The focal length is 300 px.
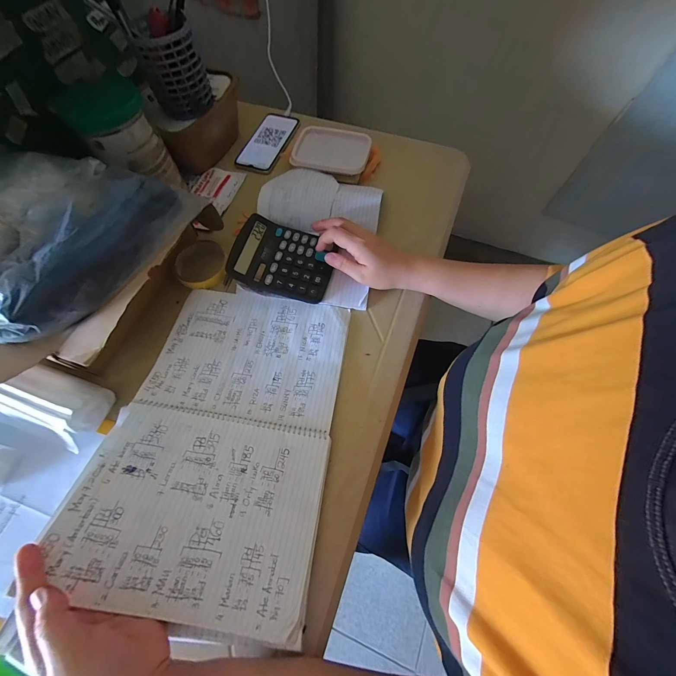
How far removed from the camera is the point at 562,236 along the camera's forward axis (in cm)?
122.2

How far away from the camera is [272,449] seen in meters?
0.35

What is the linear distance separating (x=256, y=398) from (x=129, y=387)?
17.9cm

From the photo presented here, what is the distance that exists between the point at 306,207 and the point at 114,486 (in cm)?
44.1

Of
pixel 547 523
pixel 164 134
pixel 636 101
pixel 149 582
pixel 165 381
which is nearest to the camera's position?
pixel 547 523

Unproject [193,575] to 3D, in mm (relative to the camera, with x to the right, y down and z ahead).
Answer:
(-139, 229, 293)

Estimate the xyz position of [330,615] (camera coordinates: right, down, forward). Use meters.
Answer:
(-0.007, 0.273, 0.300)

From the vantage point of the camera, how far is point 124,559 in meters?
0.29

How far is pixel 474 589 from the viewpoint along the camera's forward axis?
0.671 ft

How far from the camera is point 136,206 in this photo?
1.208 ft

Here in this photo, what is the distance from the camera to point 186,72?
447 millimetres

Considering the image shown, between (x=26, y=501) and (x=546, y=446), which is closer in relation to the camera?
(x=546, y=446)

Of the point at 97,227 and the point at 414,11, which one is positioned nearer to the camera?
the point at 97,227

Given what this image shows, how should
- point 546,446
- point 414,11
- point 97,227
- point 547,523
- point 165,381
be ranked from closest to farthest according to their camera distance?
point 547,523 < point 546,446 < point 97,227 < point 165,381 < point 414,11

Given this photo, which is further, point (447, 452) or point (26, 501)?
point (26, 501)

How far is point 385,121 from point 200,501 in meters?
1.72

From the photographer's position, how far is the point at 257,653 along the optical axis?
0.28 m

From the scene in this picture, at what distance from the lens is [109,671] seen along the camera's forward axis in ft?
0.73

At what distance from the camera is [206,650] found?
0.917ft

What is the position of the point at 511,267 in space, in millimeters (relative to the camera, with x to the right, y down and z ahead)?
(240, -98, 423)

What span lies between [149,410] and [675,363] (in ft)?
1.53

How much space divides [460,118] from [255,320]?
4.991 ft

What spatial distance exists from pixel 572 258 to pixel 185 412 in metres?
1.52
